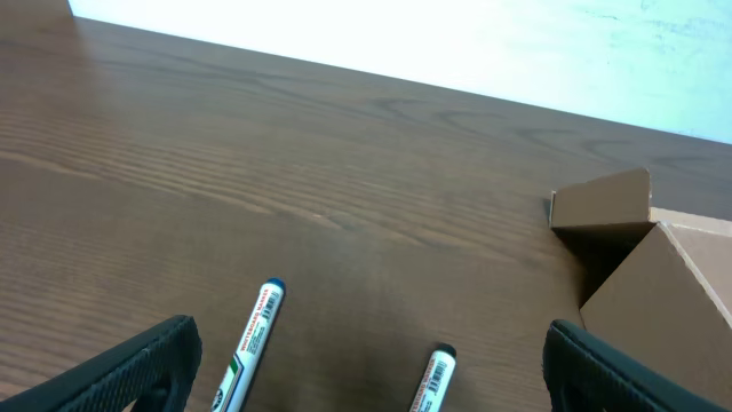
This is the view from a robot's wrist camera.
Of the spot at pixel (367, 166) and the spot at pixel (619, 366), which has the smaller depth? the spot at pixel (619, 366)
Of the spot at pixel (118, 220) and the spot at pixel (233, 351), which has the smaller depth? the spot at pixel (233, 351)
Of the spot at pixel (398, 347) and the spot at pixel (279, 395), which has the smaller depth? the spot at pixel (279, 395)
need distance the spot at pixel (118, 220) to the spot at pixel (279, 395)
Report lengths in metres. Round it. ~0.20 m
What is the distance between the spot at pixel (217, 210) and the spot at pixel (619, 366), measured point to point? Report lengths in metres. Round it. ~0.31 m
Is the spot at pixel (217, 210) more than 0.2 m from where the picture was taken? yes
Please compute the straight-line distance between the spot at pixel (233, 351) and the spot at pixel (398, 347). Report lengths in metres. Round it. ~0.11 m
